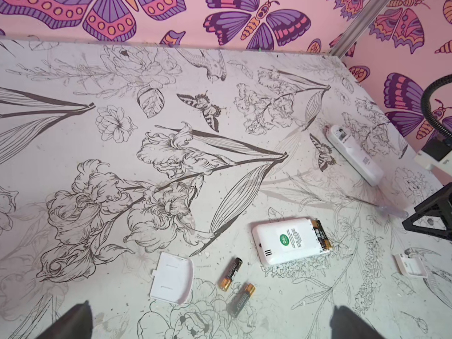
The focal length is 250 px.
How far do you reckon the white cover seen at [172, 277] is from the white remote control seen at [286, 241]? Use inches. 6.6 inches
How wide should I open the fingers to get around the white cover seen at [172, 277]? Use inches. 1.8 inches
